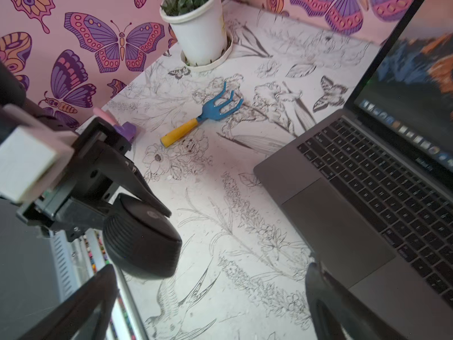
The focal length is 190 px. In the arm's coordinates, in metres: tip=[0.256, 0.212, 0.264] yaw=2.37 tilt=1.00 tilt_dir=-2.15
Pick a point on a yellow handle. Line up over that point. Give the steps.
Yellow handle: at (181, 132)
Spot straight below the gripper: (256, 279)
Error right in the image ≈ -0.147 m
Error up in the image ≈ 0.296 m
Image right, in the arm's axes = (cos(yaw), sin(yaw)) = (cos(2.37), sin(2.37)) = (-0.717, 0.697)
Image up, in the arm's axes = (-sin(yaw), cos(yaw)) = (-0.697, -0.717)
Move = error right × image right + error up × image up = -0.147 × (-0.717, 0.697) + 0.296 × (-0.697, -0.717) = (-0.101, -0.315) m
Target = tip + move = (0.256, 0.212) + (-0.101, -0.315) = (0.155, -0.103) m
Distance to move = √((-0.101)² + (-0.315)²) = 0.331 m
Lined up before moving (within 0.02 m)? 0.331 ≥ 0.02, so no
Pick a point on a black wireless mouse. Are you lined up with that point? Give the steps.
Black wireless mouse: at (145, 244)
Spot straight below the gripper: (256, 279)
Error right in the image ≈ -0.045 m
Error up in the image ≈ 0.016 m
Image right, in the arm's axes = (cos(yaw), sin(yaw)) = (cos(2.37), sin(2.37)) = (-0.717, 0.697)
Image up, in the arm's axes = (-sin(yaw), cos(yaw)) = (-0.697, -0.717)
Move = error right × image right + error up × image up = -0.045 × (-0.717, 0.697) + 0.016 × (-0.697, -0.717) = (0.021, -0.043) m
Target = tip + move = (0.256, 0.212) + (0.021, -0.043) = (0.277, 0.169) m
Distance to move = √(0.021² + (-0.043)²) = 0.048 m
Lined up (within 0.02 m)? 0.048 ≥ 0.02, so no
